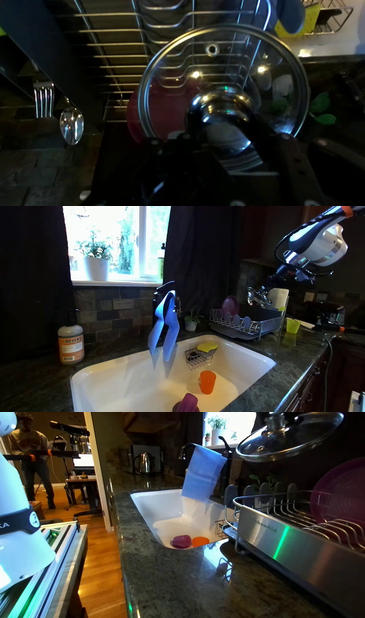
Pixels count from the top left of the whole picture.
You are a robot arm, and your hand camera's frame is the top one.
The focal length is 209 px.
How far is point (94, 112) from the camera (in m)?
0.439
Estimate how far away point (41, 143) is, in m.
0.577
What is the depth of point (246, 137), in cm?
16.0
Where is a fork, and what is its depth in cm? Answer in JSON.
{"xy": [43, 98], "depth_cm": 31.5}
